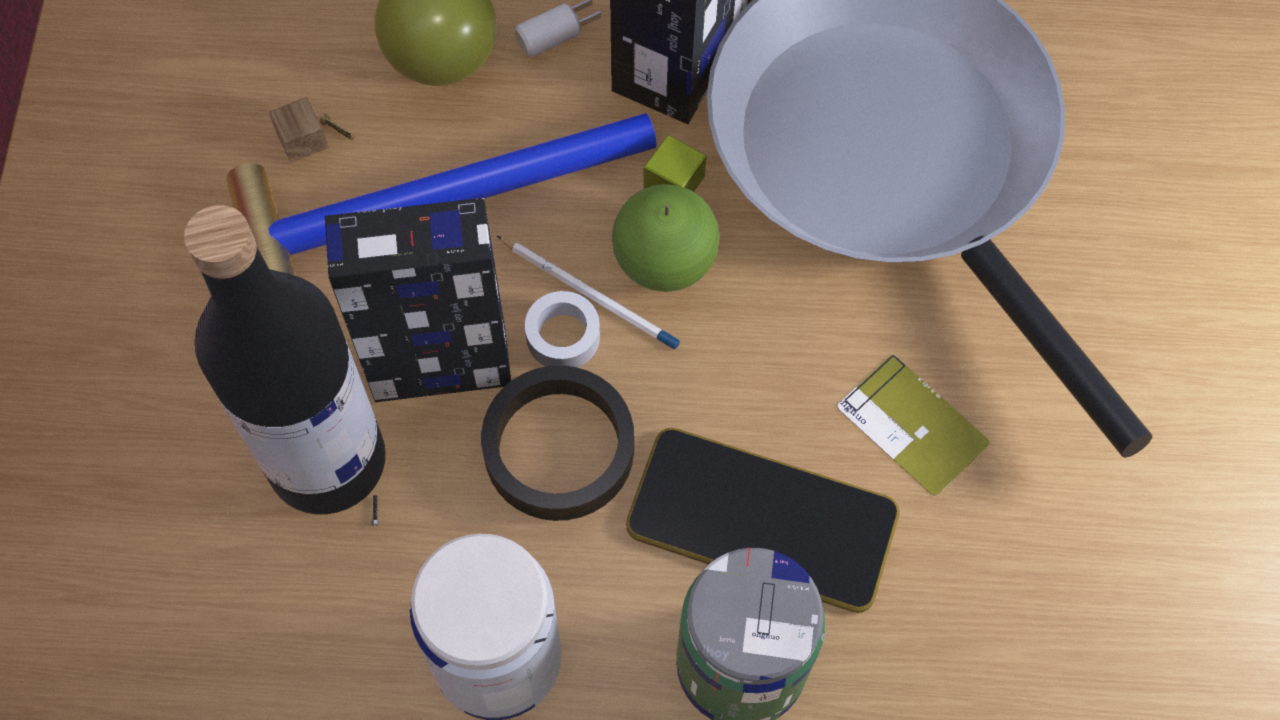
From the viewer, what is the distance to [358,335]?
95.5 centimetres

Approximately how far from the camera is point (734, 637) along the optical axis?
0.87 meters

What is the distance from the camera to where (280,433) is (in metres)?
0.89

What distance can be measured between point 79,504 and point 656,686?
379 mm

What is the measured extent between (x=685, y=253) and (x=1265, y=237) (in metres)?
0.40

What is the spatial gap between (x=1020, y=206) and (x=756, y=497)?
26.2 cm

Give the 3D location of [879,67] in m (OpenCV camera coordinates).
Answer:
(0.169, -0.207, 1.151)

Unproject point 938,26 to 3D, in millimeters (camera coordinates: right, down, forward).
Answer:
(212, -237, 1156)

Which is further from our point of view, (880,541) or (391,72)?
(391,72)

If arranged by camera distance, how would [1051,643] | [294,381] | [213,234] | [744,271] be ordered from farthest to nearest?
1. [744,271]
2. [1051,643]
3. [294,381]
4. [213,234]

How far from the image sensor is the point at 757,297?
3.550 feet

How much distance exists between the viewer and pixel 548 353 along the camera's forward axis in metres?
1.04

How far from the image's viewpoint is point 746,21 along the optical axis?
1.12 m

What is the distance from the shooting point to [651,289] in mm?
1060

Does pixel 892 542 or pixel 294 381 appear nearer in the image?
pixel 294 381

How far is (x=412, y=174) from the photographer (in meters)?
1.12

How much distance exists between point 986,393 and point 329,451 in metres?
0.42
